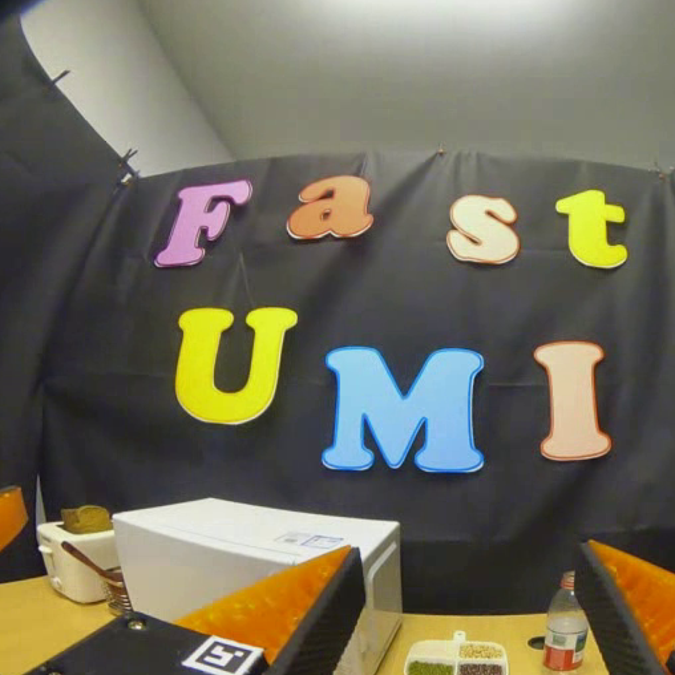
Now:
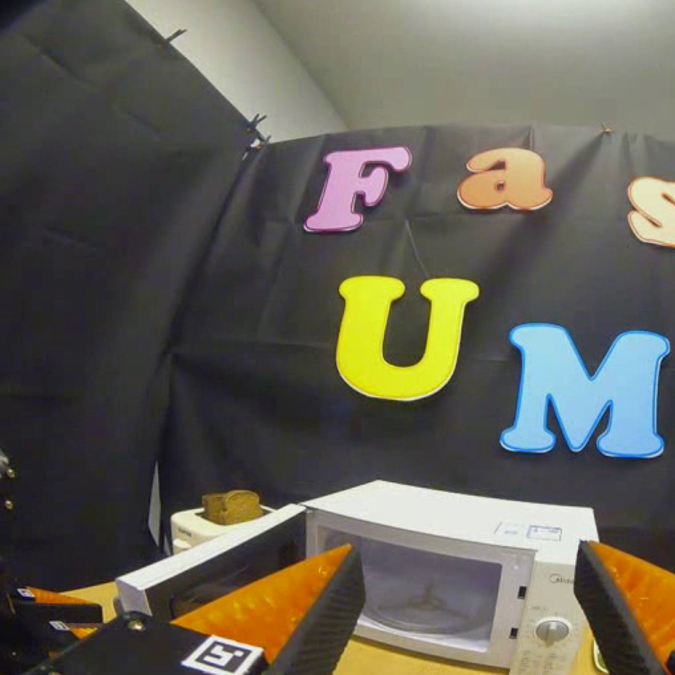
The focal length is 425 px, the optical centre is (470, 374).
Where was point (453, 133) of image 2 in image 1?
[294, 163]
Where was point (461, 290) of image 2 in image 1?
[282, 318]
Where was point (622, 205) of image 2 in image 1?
[443, 225]
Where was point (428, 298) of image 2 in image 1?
[252, 327]
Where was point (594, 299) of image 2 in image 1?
[409, 320]
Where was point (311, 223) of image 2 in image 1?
[161, 259]
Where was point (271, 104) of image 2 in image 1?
[153, 137]
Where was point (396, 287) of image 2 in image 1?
[226, 318]
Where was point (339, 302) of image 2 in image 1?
[178, 333]
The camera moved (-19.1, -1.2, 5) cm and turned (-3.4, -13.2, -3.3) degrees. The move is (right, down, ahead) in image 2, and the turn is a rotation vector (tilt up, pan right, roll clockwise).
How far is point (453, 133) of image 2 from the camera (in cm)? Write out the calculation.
Same point in image 1: (294, 163)
Lens distortion: too large to triangulate
Depth by eye ~ 108.8 cm
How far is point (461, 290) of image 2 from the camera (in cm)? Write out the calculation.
Same point in image 1: (282, 318)
Lens distortion: too large to triangulate
Depth by eye ~ 96.6 cm
